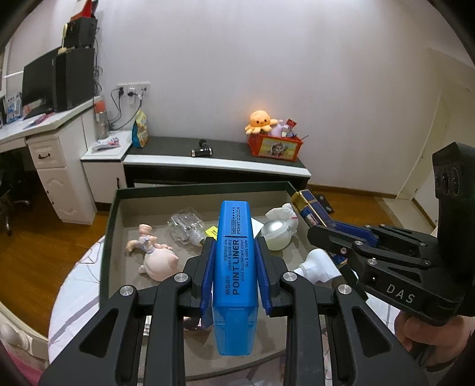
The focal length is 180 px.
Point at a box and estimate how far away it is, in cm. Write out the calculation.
Position in the image: (279, 148)
Edges: (273, 158), (276, 136)
Size in pixels = sqrt((276 - 273)^2 + (158 - 136)^2) = 22 px
Real size ≈ 14.6 cm
Distance = focal length * real size / size in pixels = 180 * 14.6 / 22 = 119.5 cm
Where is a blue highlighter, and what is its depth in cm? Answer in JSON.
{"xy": [234, 280], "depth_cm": 9.1}
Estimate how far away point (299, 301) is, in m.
0.060
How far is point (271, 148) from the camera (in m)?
1.152
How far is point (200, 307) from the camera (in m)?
0.064
